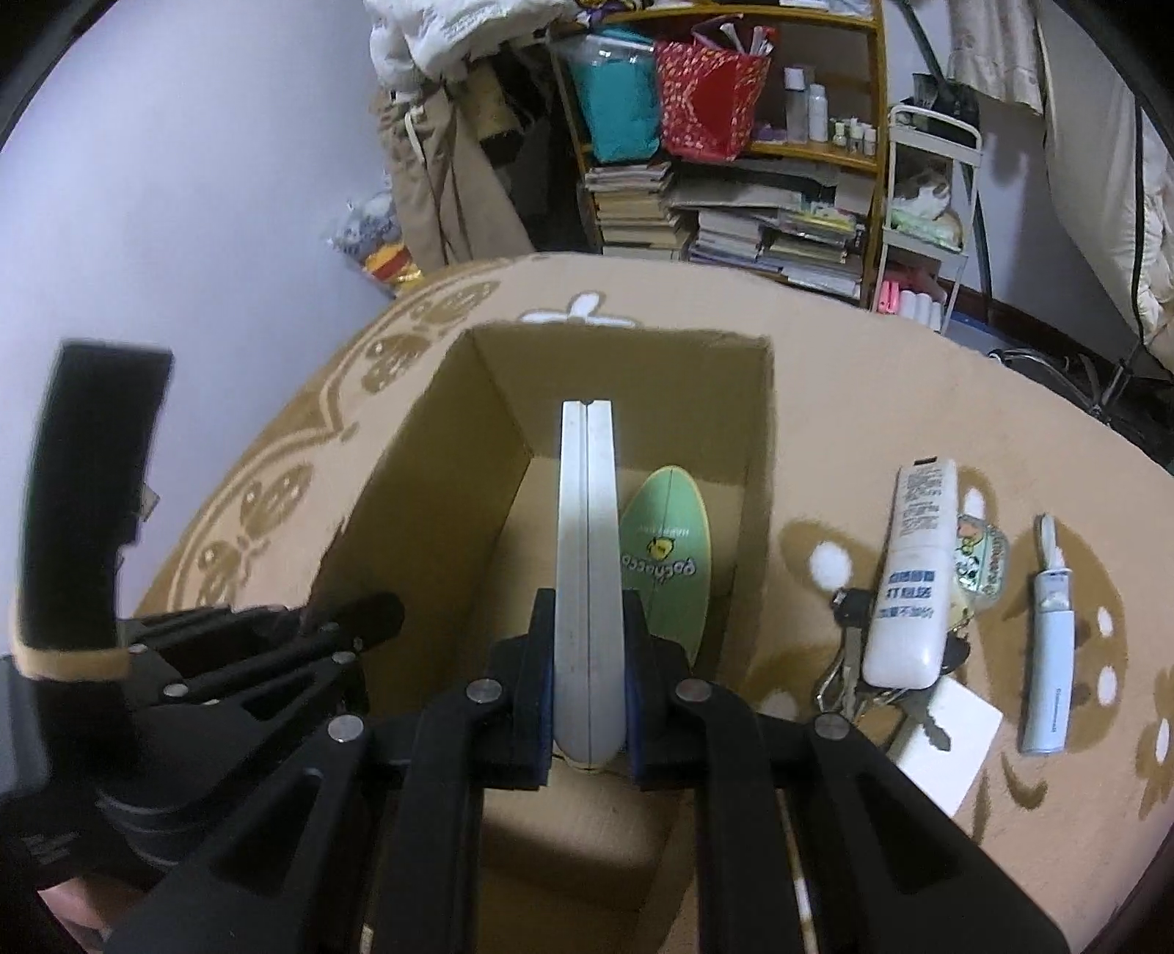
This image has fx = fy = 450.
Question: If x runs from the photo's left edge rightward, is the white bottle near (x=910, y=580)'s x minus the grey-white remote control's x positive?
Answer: Yes.

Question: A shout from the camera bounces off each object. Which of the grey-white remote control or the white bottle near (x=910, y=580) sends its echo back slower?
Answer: The white bottle.

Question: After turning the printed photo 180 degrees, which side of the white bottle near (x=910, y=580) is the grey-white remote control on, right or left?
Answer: Right.

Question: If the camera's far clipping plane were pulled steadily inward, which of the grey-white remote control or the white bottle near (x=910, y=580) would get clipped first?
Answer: The white bottle.

